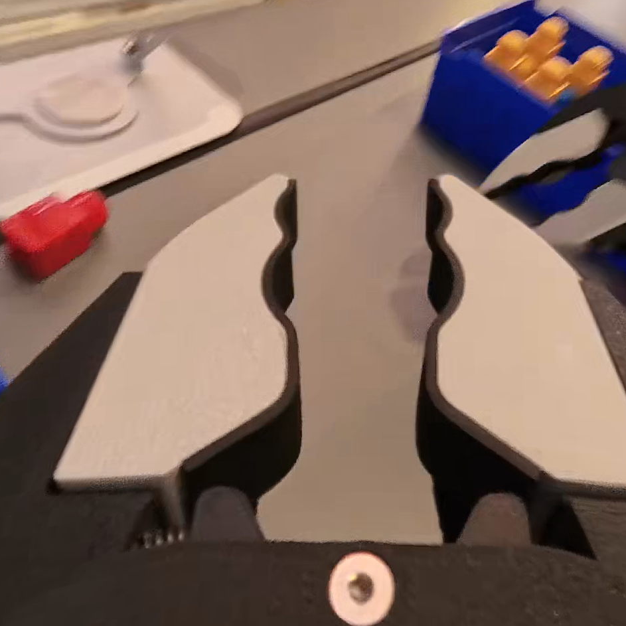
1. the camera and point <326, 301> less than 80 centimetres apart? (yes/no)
Yes.
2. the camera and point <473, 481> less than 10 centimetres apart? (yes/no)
Yes.
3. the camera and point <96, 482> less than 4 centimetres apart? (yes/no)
No.
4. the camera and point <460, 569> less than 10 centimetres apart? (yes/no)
Yes.
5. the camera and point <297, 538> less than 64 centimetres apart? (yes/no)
Yes.
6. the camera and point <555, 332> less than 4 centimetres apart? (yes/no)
No.
